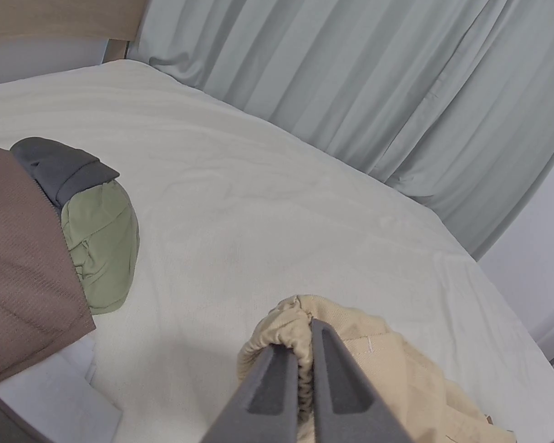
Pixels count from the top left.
<question>What distance separates the point at (109,180) from the camera?</question>
<answer>26.7 cm.</answer>
<question>Estimate the distance between the camera and the point at (102,191).</question>
<answer>Its depth is about 24.3 cm.</answer>
<question>Estimate depth: the point at (385,8).</question>
<answer>73.9 cm or so.</answer>
<question>Now determine: the point at (356,349) or the point at (385,257), which is farther from the camera?</question>
<answer>The point at (385,257), by depth.</answer>
<question>Can you tell how far the point at (373,100) is from the camera?</question>
<answer>Somewhere near 102.2 cm.</answer>
<question>From the camera, how far is the point at (363,204)?</question>
<answer>That's 77.0 cm.</answer>
